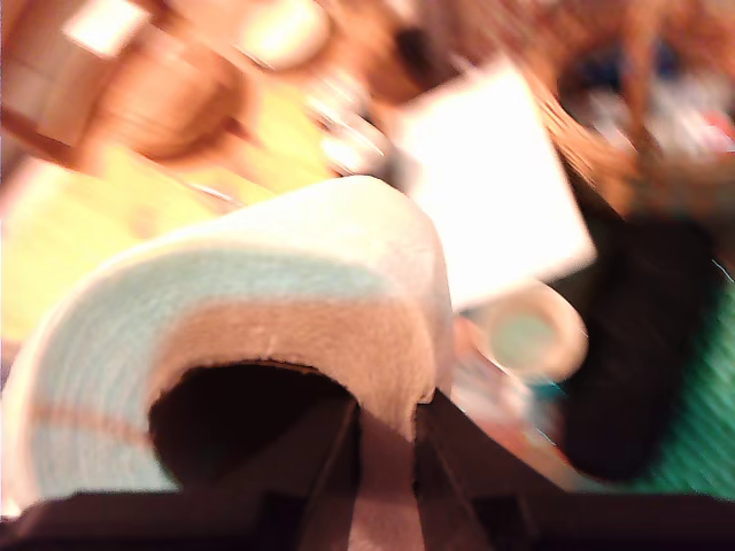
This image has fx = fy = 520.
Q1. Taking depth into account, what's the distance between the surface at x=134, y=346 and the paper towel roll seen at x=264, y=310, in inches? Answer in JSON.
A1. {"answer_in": 1.2}

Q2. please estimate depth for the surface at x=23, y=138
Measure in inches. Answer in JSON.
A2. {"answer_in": 28.5}

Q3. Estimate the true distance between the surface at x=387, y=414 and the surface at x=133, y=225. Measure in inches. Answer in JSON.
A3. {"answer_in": 27.3}

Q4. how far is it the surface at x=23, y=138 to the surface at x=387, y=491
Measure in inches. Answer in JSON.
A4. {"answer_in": 32.2}

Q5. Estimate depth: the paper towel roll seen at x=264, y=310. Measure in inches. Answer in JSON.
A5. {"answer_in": 4.3}

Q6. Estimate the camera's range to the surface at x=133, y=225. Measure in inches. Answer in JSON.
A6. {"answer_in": 28.0}

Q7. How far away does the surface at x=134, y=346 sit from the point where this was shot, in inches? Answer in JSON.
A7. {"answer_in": 4.4}

